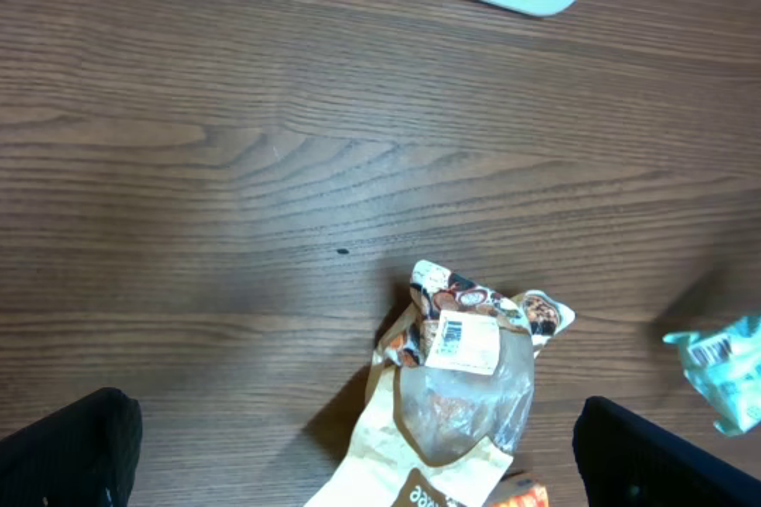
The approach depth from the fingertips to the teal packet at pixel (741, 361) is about 18.6 cm.
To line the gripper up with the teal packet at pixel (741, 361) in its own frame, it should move 27.6 cm to the right and 13.8 cm down.
